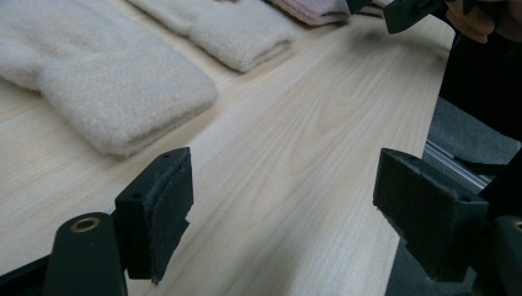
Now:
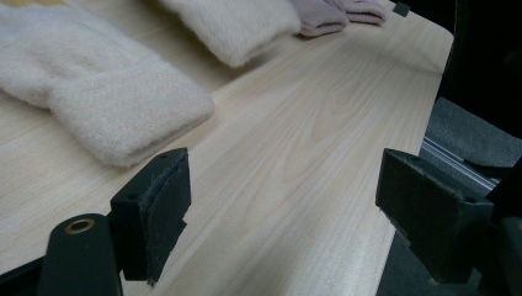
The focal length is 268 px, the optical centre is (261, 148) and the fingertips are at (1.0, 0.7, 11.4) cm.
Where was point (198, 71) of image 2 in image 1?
[200, 56]
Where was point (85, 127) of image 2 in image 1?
[80, 111]
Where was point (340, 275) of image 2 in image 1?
[349, 271]
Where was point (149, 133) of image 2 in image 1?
[150, 120]
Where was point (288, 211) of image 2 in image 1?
[295, 204]
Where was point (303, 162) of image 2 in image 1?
[310, 153]
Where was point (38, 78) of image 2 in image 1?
[27, 56]
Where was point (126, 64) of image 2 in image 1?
[123, 46]
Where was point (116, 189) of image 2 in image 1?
[113, 180]
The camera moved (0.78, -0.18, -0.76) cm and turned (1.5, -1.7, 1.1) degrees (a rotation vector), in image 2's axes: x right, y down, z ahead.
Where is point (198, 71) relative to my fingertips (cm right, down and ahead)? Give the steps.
Same point in image 1: (200, 56)
Lens distortion: small
With the camera's turn undone = (200, 56) rotated by (-1.5, 1.7, -1.1) degrees = (207, 65)
Parallax in x = 207 − 198 = 9 px, too small to triangulate
Estimated depth ≈ 19.9 cm
Right of the camera = (x − centre x) × depth ÷ focal length = (198 − 261) × 19.9 ÷ 268 = -4.7 cm
Down from the camera = (y − centre y) × depth ÷ focal length = (71 − 148) × 19.9 ÷ 268 = -5.7 cm
From the fingertips = (right, down, depth) − fingertips = (-4.7, -5.7, 19.9) − (1.0, 0.7, 11.4) = (-5.7, -6.4, 8.5) cm
Between the fingers? no
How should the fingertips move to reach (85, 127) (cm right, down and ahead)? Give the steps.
Same point in image 1: (80, 111)
Lens distortion: small
With the camera's turn undone = (80, 111) rotated by (-1.5, 1.7, -1.1) degrees = (91, 122)
Parallax in x = 91 − 85 = 6 px, too small to triangulate
Estimated depth ≈ 12.8 cm
Right of the camera = (x − centre x) × depth ÷ focal length = (85 − 261) × 12.8 ÷ 268 = -8.4 cm
Down from the camera = (y − centre y) × depth ÷ focal length = (127 − 148) × 12.8 ÷ 268 = -1.0 cm
From the fingertips = (right, down, depth) − fingertips = (-8.4, -1.0, 12.8) − (1.0, 0.7, 11.4) = (-9.4, -1.7, 1.4) cm
Between the fingers? no
